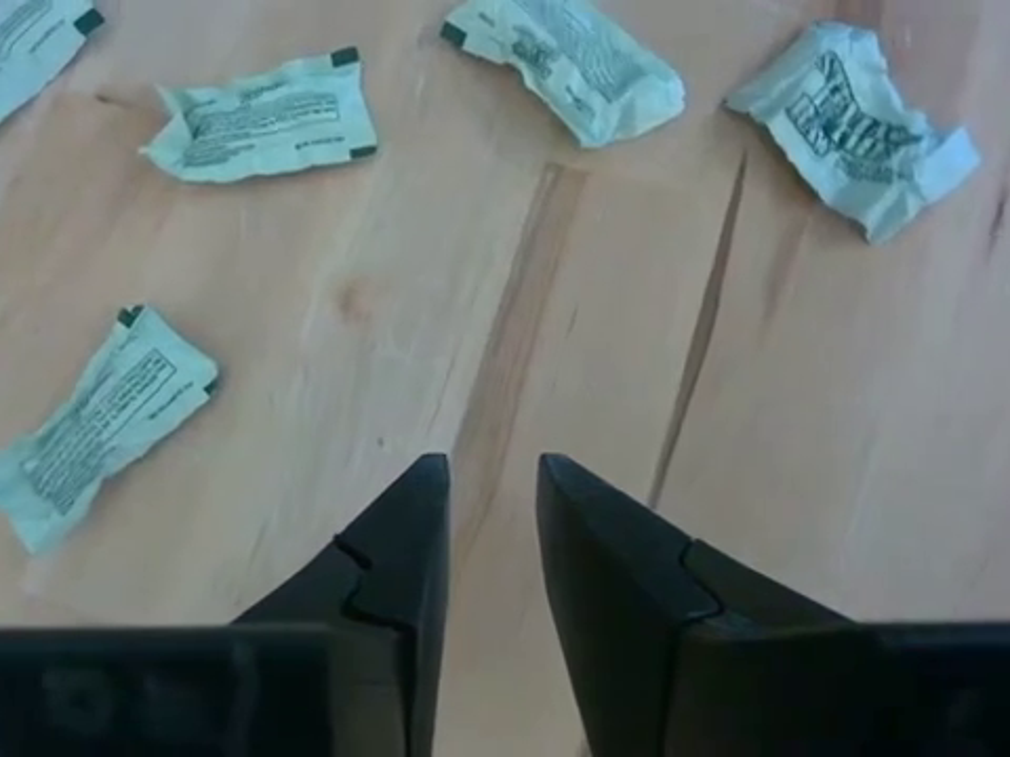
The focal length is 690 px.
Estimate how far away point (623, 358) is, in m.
0.15
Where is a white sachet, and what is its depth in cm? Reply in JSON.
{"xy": [878, 165], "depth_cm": 15.0}
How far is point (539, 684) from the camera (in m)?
0.14
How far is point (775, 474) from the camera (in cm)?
14.4
